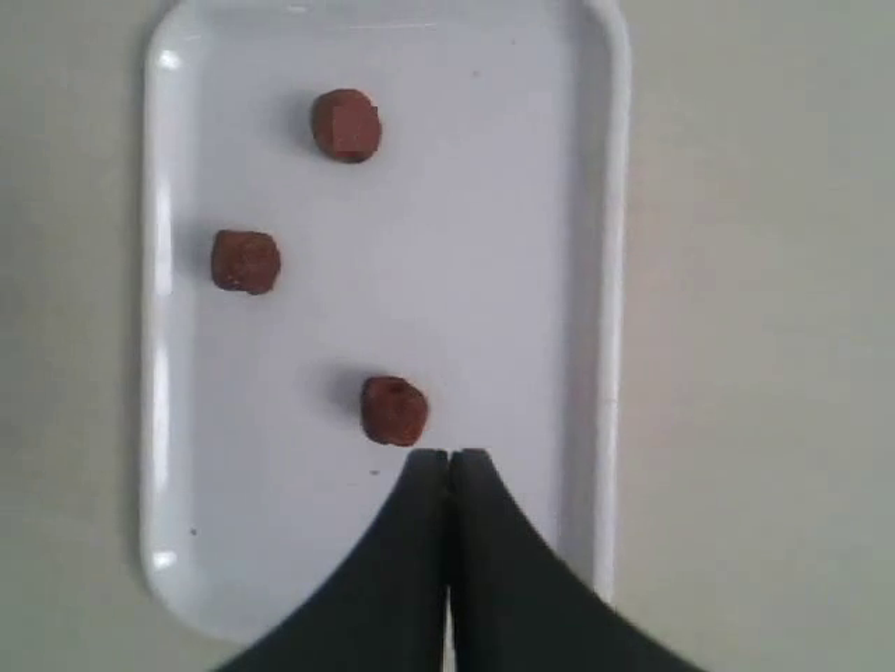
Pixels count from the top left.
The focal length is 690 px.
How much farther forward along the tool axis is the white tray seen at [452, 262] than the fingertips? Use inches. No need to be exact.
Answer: 6
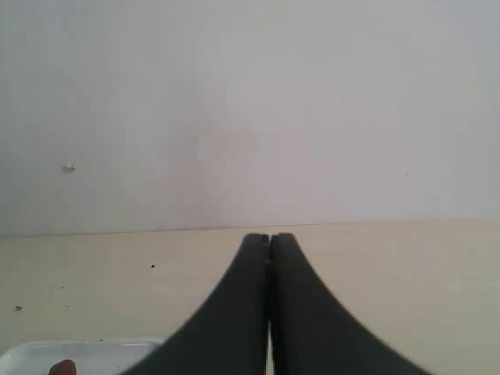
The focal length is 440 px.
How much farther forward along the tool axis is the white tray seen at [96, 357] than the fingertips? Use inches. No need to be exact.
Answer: 10
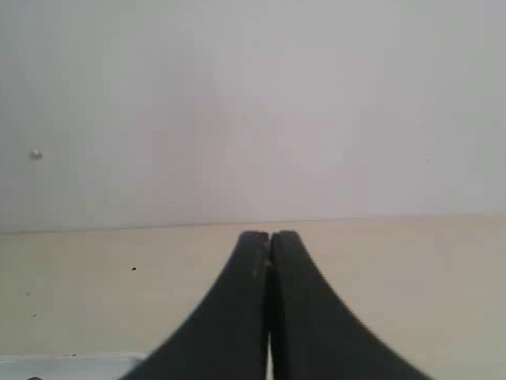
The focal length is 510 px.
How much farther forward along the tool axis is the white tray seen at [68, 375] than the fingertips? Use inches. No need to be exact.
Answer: 10
